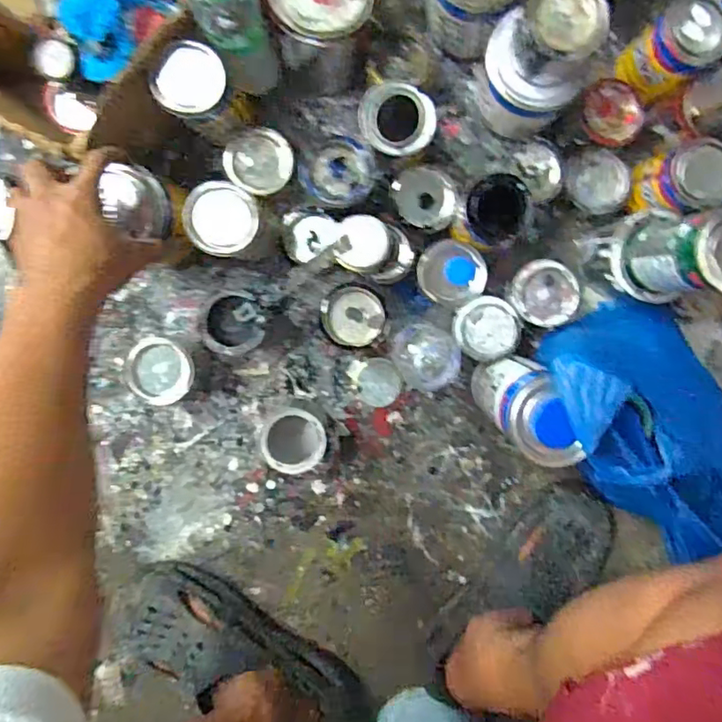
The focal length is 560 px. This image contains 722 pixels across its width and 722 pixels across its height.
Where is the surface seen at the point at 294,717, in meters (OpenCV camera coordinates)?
(-0.070, 0.387, 0.668)

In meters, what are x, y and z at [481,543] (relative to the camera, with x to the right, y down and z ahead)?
(0.156, 0.227, 0.728)

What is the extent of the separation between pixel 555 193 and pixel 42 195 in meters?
0.506

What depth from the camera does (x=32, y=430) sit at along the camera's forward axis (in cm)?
34.6

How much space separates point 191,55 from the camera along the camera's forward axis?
530 millimetres

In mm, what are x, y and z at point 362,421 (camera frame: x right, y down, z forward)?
(5, 72, 711)

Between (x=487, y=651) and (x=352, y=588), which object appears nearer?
(x=487, y=651)

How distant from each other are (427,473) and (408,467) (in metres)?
0.026

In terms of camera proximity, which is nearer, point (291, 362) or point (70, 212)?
point (70, 212)

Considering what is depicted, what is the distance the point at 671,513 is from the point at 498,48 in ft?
1.531

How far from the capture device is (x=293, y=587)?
2.450ft

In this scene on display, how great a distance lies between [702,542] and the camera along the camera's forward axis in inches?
19.17

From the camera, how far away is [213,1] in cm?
46.4

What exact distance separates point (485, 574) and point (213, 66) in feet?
2.103

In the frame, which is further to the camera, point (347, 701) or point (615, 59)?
point (347, 701)

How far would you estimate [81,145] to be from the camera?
532 mm

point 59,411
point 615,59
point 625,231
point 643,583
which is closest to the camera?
point 59,411

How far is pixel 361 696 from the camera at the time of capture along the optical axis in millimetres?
740

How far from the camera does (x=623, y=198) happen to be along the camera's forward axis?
0.606m

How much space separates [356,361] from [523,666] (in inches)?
14.42

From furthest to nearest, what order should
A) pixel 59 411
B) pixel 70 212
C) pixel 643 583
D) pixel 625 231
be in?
pixel 625 231, pixel 70 212, pixel 643 583, pixel 59 411

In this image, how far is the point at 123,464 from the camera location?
72.7 cm

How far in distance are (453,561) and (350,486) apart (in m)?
0.160
